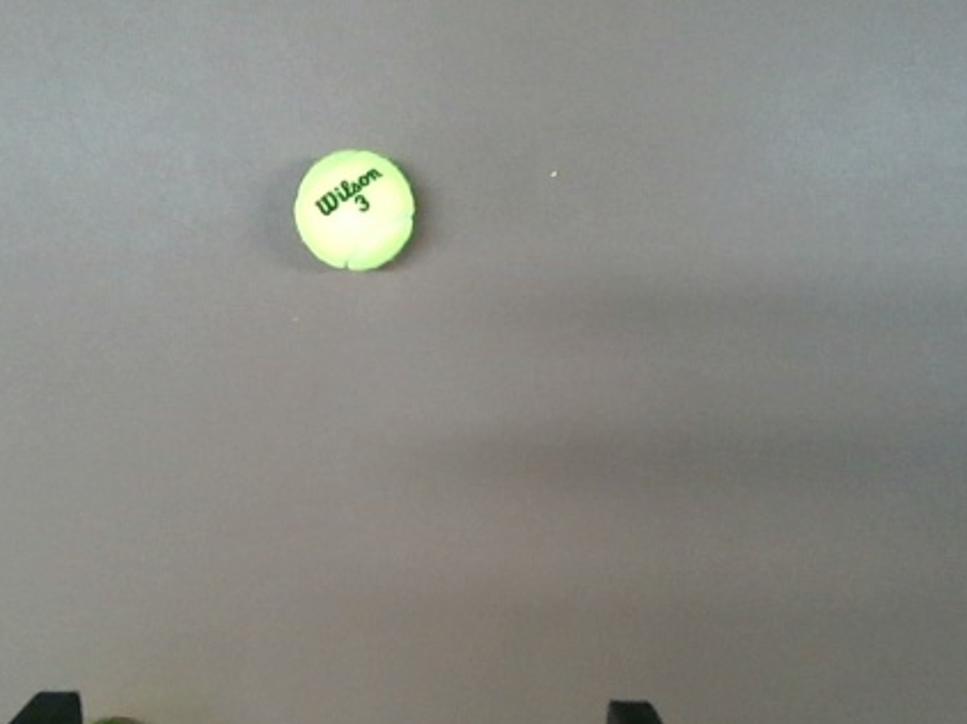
Query: How far from the camera would you say the tennis ball at pixel (356, 200) is? Answer in a sentence.
Result: In camera coordinates, the tennis ball at pixel (356, 200) has a depth of 0.489 m.
Query: What width must the gripper clear to close on the tennis ball at pixel (356, 200)? Answer in a sentence.
Result: Width-wise, the tennis ball at pixel (356, 200) comes in at 0.067 m.
